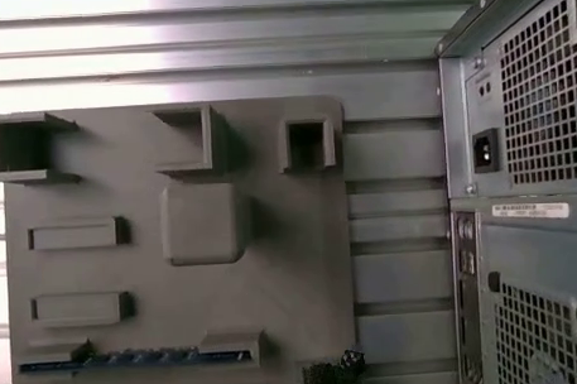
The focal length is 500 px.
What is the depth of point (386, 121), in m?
0.331
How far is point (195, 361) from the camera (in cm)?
29.3
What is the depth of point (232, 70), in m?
0.330
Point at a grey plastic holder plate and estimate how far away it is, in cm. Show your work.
Pixel: (118, 265)
Edges: (8, 277), (348, 257)
Apparent size = √((348 − 8)² + (277 − 257)²) = 341 px
Actual size ≈ 21.7 cm
Distance from the camera = focal length × actual size ÷ apparent size = 500 × 21.7 ÷ 341 = 31.8 cm
